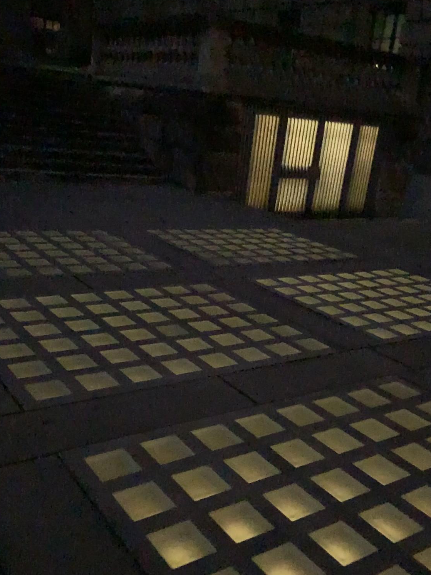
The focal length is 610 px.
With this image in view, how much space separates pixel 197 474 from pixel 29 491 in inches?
26.4

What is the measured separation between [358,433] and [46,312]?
2203 mm

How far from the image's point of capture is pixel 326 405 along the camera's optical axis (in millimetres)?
3303

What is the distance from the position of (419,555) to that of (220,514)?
2.44 feet

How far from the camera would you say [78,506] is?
222 cm

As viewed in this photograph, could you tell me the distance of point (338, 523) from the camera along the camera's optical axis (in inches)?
91.3

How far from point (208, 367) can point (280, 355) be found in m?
0.55

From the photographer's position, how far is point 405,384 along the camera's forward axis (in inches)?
145

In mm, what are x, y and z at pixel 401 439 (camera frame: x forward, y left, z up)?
(3033, -931, -761)

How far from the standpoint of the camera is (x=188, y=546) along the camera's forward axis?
210 cm

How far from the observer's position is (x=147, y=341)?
384 cm

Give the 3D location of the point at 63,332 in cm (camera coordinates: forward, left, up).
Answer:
(380, 94, -28)

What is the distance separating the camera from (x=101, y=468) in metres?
2.48

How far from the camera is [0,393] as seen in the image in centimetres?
298

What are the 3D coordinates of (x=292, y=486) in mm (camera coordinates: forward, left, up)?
(2526, -319, -828)

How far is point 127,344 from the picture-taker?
3753 millimetres
